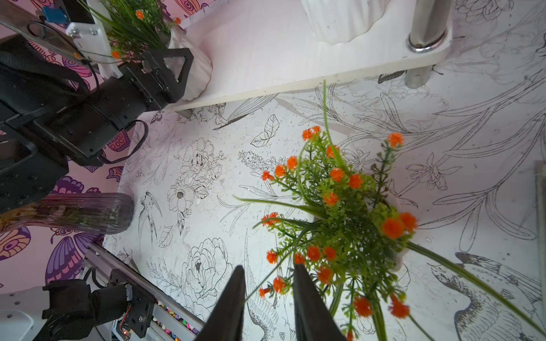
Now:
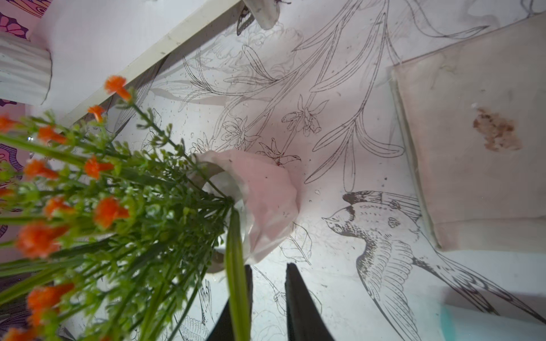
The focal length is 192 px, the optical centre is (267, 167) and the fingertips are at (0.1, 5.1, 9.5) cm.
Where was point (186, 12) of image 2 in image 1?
[363, 64]
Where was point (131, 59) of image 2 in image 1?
[292, 80]
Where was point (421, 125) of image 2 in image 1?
out of view
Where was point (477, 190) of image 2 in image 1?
out of view
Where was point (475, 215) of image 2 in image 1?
out of view
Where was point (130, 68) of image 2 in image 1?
[288, 86]
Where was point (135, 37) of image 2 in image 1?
[301, 64]
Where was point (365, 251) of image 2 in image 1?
[468, 308]
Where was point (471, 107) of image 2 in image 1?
out of view
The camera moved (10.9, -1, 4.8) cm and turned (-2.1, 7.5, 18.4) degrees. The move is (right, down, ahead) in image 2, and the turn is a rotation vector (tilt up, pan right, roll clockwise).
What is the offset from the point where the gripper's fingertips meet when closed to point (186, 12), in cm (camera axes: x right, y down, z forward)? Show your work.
In image 1: (363, 64)
Lens distortion: small
Without the rotation = (363, 64) rotated by (2.1, -7.5, -18.4) degrees = (299, 39)
Shift in x = 299 − 186 = 113 px
Pixels from centre = 299 − 267 = 32 px
Depth = (focal length × move right − pixels from centre × move ahead) / shift = (192 × 10.9 − 32 × 4.8) / 113 = (2092.8 − 153.6) / 113 = 1939.2 / 113 = 17.2 cm
Right of the camera ≈ -7.3 cm
Down from the camera ≈ -12.9 cm
From the fingertips = (right, down, depth) − fingertips = (-7.3, -12.9, 17.2) − (0.1, 5.1, 9.5) = (-7.4, -18.0, 7.7) cm
Between the fingers? no
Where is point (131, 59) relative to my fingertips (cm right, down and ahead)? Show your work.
In image 1: (292, 80)
Lens distortion: small
Without the rotation = (292, 80) rotated by (2.1, -7.5, -18.4) degrees = (237, 72)
Shift in x = 237 − 131 = 106 px
Pixels from centre = 237 − 267 = -30 px
Depth = (focal length × move right − pixels from centre × move ahead) / shift = (192 × 10.9 − (-30) × 4.8) / 106 = (2092.8 − (-144)) / 106 = 2236.8 / 106 = 21.1 cm
Right of the camera ≈ -15.0 cm
Down from the camera ≈ -11.1 cm
From the fingertips = (right, down, depth) − fingertips = (-15.0, -11.1, 21.1) − (0.1, 5.1, 9.5) = (-15.1, -16.2, 11.6) cm
Between the fingers? no
